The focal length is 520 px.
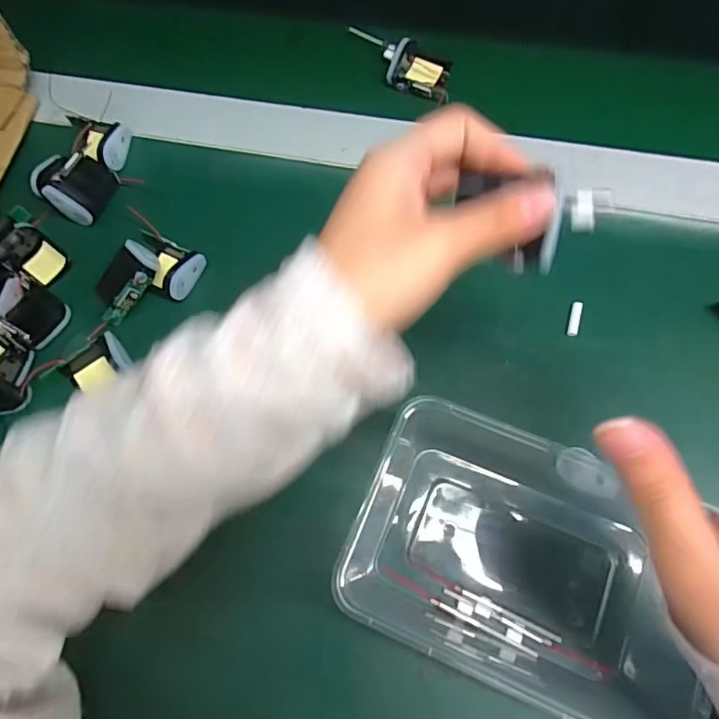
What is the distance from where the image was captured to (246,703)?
0.901 ft

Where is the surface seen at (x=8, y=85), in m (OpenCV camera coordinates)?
(-0.276, -0.215, 0.409)

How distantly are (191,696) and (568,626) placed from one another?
0.203 m

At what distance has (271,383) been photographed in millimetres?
182

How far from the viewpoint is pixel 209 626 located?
0.925ft

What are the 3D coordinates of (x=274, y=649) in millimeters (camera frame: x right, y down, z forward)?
(-46, 158, 283)

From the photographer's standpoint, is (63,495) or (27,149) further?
(27,149)

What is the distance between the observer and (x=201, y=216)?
0.423m

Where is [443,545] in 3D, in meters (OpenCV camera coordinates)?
(0.048, 0.106, 0.298)

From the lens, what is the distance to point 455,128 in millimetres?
200

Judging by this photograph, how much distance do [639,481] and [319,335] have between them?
11.0 cm

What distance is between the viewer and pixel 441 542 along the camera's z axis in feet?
0.978

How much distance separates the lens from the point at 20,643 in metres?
0.203

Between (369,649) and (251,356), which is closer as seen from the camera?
(251,356)

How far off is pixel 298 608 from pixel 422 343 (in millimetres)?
173

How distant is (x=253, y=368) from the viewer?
0.180 metres

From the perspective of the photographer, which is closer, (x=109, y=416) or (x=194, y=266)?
(x=109, y=416)

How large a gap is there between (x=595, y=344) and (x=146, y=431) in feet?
0.880

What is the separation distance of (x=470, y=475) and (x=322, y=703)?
0.477 feet

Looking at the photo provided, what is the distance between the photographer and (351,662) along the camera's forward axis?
283 mm

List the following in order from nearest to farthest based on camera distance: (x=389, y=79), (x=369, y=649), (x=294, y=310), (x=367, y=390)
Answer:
(x=294, y=310), (x=367, y=390), (x=369, y=649), (x=389, y=79)

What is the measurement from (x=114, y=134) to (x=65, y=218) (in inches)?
2.89

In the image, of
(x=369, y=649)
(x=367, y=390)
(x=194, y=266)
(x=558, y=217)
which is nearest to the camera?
(x=558, y=217)
